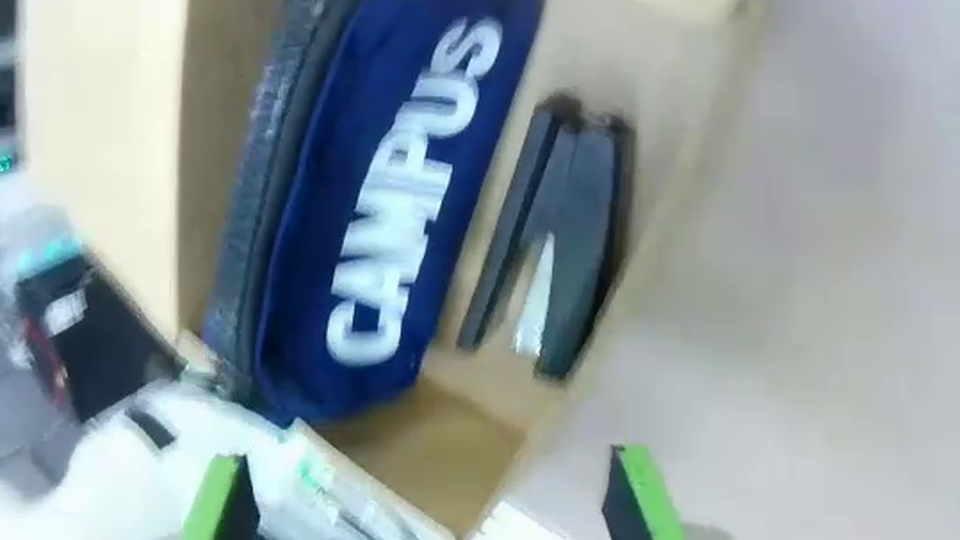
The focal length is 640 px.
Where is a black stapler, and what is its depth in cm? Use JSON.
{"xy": [563, 202], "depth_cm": 23.8}
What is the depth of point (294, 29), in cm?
18.5
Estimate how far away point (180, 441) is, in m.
0.49
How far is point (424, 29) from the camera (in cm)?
19.5
